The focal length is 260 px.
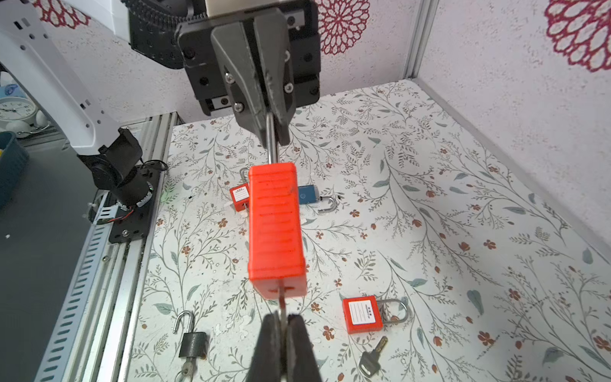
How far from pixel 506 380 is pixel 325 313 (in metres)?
0.22

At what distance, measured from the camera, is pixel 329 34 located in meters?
0.70

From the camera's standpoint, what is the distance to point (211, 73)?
0.18 metres

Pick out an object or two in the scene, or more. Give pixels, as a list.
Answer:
- key [283, 305]

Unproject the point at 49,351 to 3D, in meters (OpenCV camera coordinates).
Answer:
(-0.373, 0.218, 0.349)

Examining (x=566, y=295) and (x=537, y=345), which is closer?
(x=537, y=345)

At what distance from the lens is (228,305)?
15.27 inches

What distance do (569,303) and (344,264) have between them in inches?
11.78

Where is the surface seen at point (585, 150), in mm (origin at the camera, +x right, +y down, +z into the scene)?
(459, -63, 463)

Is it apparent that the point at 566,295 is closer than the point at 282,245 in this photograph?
No

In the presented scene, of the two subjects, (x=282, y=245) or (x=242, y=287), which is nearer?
(x=282, y=245)

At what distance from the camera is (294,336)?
0.08m

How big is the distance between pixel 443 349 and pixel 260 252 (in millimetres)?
366

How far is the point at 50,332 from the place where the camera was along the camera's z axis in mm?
365

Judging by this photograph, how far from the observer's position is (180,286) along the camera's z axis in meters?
0.41

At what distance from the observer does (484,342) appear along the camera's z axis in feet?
1.17

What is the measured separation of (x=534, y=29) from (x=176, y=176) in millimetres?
751

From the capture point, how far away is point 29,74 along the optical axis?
31.2 centimetres
